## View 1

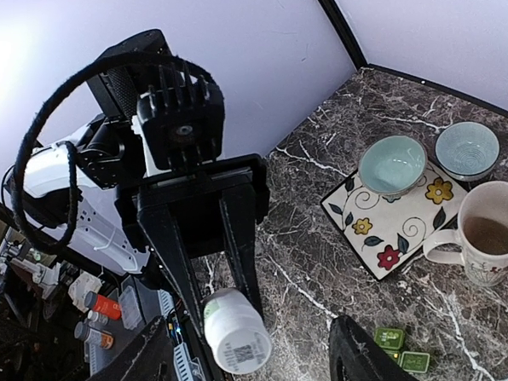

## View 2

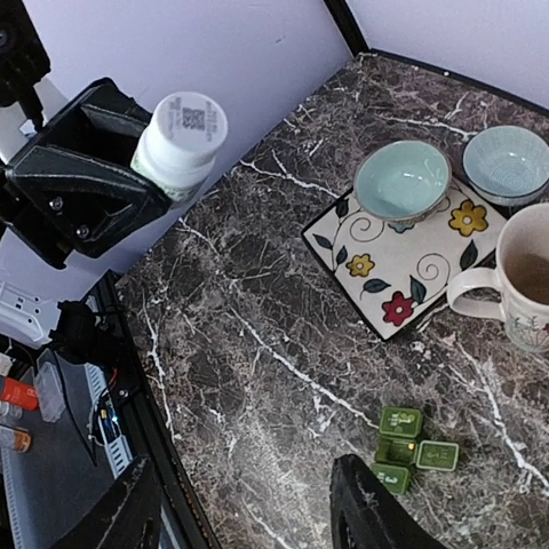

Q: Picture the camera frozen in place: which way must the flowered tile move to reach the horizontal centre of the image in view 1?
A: left
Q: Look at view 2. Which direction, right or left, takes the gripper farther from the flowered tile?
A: left
